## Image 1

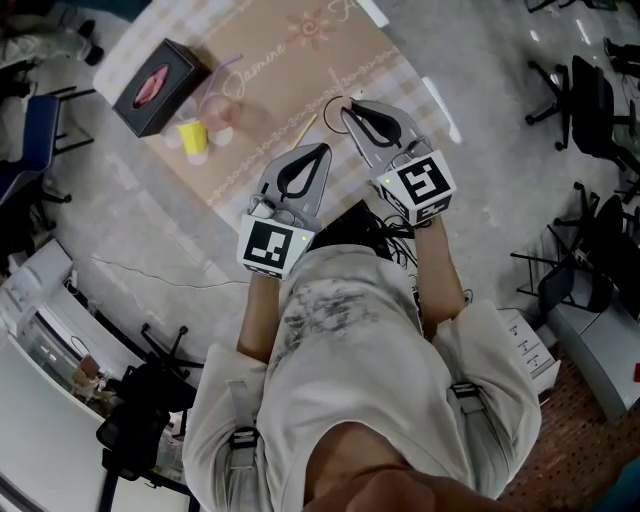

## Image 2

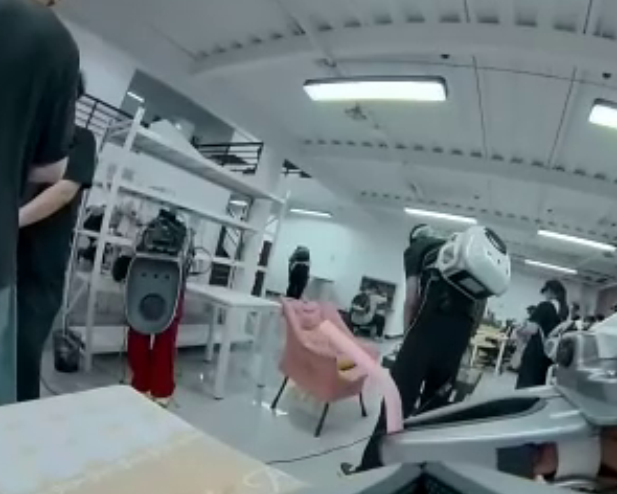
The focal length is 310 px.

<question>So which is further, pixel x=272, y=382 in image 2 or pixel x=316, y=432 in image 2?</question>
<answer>pixel x=272, y=382 in image 2</answer>
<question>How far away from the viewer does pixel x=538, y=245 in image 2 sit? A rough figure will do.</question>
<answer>roughly 13 feet</answer>
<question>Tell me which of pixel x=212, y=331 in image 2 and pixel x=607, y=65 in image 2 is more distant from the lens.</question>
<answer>pixel x=212, y=331 in image 2</answer>
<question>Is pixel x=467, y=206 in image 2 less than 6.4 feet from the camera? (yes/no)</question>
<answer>no</answer>
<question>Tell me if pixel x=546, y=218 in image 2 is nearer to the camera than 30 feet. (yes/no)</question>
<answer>yes</answer>
